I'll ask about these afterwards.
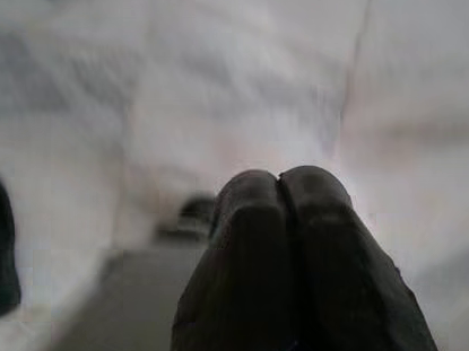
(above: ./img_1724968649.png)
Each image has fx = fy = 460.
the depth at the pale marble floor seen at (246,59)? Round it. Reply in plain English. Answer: Its depth is about 0.60 m.
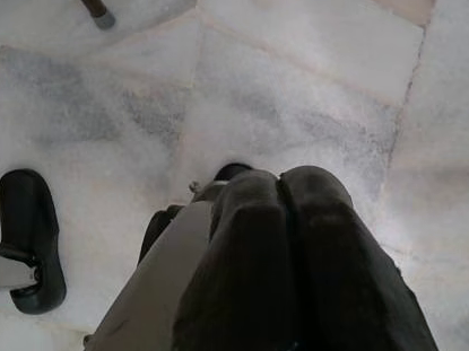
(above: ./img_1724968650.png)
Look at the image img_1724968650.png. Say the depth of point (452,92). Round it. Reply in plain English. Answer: About 0.58 m from the camera.
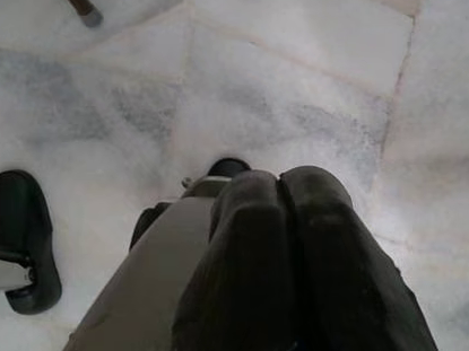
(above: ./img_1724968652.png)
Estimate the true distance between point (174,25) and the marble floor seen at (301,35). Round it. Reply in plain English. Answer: It comes to 0.17 m.
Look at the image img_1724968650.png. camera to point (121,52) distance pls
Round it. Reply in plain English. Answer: I'd estimate 0.60 m.
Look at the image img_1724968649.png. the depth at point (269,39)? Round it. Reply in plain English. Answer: Depth: 0.60 m.
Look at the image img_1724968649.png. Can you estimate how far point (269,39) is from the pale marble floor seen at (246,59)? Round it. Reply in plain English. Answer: It comes to 0.04 m.
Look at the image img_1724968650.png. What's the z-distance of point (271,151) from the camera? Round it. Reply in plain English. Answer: 0.61 m or so.
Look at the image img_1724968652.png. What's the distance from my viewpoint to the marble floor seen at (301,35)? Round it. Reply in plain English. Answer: 0.59 m or so.
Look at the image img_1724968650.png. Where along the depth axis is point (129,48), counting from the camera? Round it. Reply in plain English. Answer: Roughly 0.60 m from the viewpoint.
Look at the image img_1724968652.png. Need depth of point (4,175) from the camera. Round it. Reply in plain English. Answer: 0.62 m.
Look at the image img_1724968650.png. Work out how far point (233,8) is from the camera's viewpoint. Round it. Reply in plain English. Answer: About 0.59 m.
